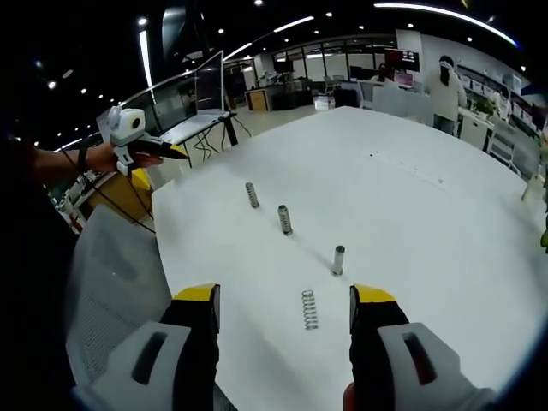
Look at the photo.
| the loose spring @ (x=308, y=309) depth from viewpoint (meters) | 0.205 |
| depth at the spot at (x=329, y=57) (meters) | 4.055 |
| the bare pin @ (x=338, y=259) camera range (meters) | 0.208 |
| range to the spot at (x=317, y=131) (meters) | 0.667 |
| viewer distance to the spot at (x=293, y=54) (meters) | 4.286 |
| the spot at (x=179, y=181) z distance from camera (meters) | 0.554 |
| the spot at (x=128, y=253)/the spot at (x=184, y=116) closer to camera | spot at (x=128, y=253) |
